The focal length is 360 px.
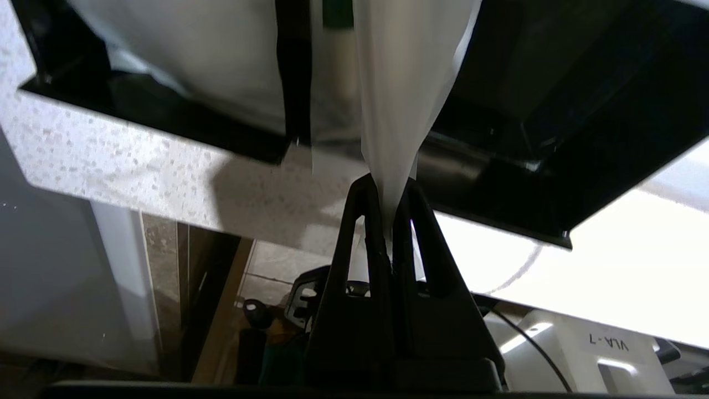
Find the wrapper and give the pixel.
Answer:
[398,93]

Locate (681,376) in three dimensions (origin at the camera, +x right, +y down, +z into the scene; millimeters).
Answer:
(501, 273, 549)

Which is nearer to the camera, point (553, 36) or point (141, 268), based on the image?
point (553, 36)

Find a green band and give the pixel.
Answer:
[337, 11]

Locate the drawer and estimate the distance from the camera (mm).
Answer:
(498,183), 159 mm

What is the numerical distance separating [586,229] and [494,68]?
0.131 metres

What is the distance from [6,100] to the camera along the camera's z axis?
17.2 centimetres

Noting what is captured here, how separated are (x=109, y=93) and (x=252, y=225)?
0.120m

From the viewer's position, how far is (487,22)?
0.428ft

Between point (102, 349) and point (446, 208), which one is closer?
point (446, 208)

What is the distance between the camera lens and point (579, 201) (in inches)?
5.79

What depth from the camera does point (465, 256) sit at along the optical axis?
0.243m

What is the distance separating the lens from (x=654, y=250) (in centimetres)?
22.5

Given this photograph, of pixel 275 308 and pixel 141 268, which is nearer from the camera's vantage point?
pixel 141 268

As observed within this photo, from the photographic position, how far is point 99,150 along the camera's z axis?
0.191 metres

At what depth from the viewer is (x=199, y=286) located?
1.064 m

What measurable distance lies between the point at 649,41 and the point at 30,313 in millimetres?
1241

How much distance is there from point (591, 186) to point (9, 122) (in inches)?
10.86

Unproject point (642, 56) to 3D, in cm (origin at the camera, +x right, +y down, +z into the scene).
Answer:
(10.4, -5.2, 13.0)

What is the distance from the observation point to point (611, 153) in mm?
138
